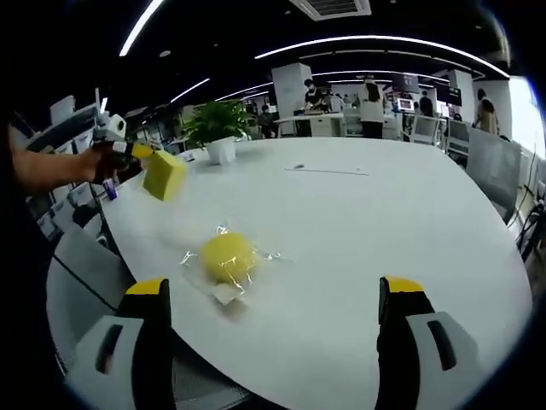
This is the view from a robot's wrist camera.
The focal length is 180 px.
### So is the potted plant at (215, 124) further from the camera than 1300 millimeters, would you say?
no

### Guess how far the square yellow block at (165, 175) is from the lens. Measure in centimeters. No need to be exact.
30 centimeters

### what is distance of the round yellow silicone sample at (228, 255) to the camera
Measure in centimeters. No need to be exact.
25 centimeters

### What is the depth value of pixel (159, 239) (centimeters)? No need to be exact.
37 centimeters

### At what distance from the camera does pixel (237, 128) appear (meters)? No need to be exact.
0.83 meters

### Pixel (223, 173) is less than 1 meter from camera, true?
yes

